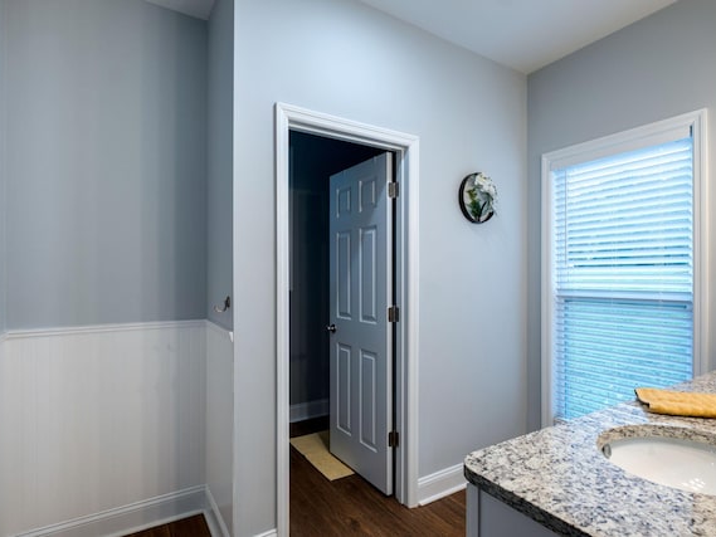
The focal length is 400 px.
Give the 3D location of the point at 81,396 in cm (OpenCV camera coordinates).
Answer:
(-133, 62, 199)

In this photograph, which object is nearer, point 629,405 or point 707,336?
point 629,405

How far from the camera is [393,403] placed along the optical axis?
2.39m

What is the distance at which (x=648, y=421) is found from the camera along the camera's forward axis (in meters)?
1.02

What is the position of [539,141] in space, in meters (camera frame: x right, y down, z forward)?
(1.26, -0.88, 2.75)

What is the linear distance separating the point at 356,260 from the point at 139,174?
1.33m

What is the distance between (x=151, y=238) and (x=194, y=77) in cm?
92

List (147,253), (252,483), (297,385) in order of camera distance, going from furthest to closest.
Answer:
(297,385), (147,253), (252,483)

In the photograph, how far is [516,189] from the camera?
9.12 ft

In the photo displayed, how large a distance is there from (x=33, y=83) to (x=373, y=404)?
7.79 ft

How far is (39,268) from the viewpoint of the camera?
6.24ft

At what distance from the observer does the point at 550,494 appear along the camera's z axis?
69cm

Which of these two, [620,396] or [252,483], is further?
[620,396]

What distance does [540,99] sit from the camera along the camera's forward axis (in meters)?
2.75

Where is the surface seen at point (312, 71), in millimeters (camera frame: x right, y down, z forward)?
(-217, -960, 1972)

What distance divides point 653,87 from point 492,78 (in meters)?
0.92

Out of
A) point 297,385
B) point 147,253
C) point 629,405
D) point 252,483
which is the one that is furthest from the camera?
point 297,385

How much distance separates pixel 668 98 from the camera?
2095 mm

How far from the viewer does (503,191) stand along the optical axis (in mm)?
2706

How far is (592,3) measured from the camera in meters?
2.08

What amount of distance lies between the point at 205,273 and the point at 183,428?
2.78 ft

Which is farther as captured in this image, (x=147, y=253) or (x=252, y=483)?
(x=147, y=253)

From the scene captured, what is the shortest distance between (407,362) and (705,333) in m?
1.50
